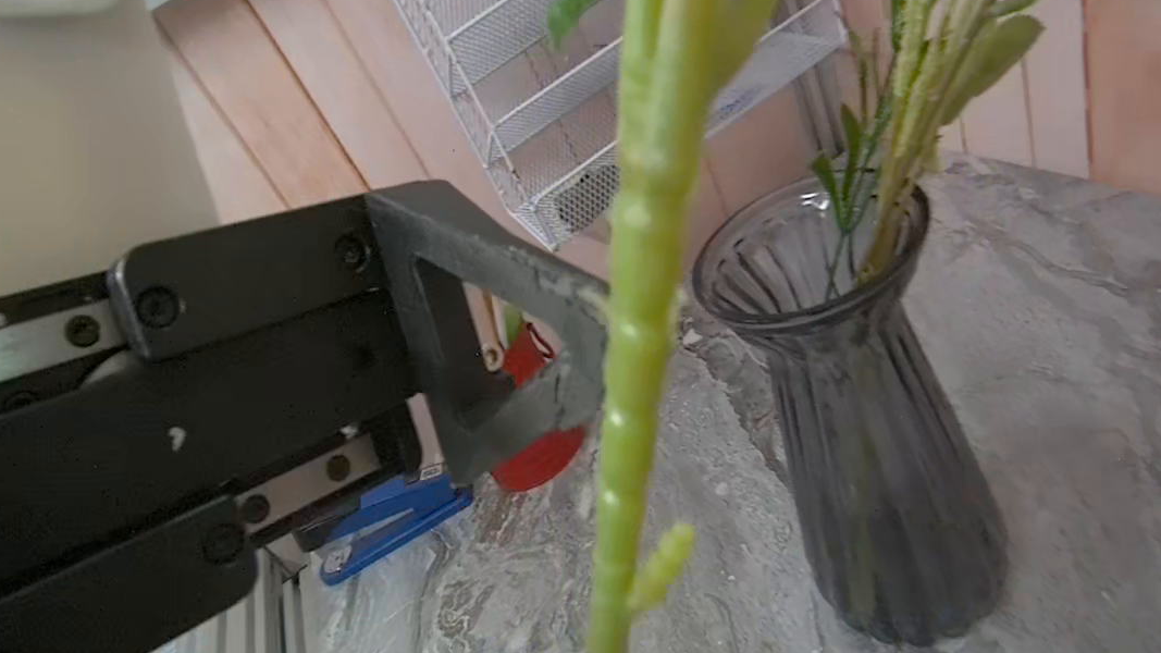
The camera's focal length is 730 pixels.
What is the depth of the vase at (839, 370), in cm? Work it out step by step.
Physical size: about 22.1 cm
Endpoints: (796, 184), (903, 642)
Apparent size = sqrt((903 - 796)^2 + (642 - 184)^2) = 470 px
Distance from the camera = focal length * physical size / apparent size = 730 * 22.1 / 470 = 34.3 cm
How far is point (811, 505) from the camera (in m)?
0.367
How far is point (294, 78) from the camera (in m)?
0.620
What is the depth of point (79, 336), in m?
0.127
